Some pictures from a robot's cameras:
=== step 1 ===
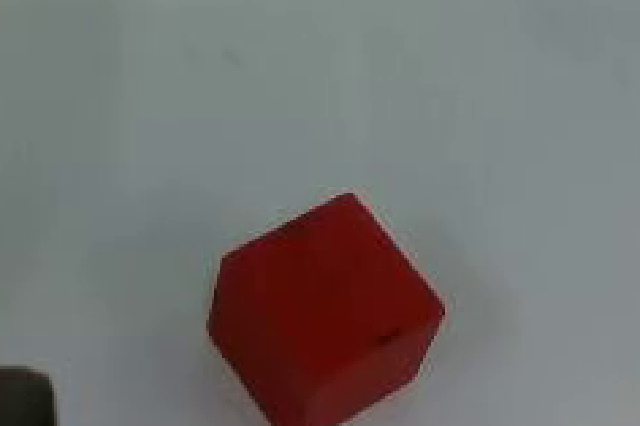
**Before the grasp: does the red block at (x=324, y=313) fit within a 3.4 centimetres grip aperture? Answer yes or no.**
no

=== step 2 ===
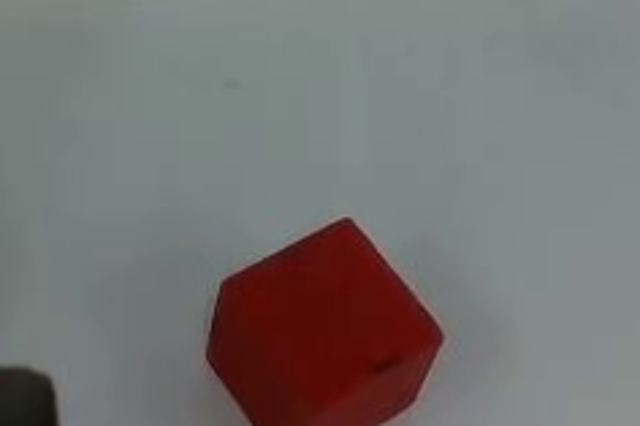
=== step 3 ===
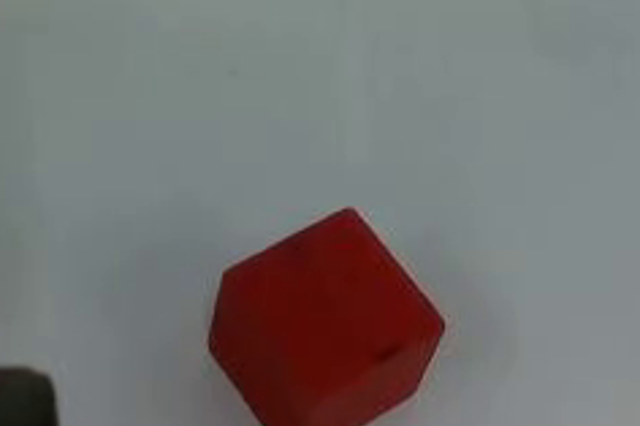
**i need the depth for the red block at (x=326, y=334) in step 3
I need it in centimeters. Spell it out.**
fifty centimetres

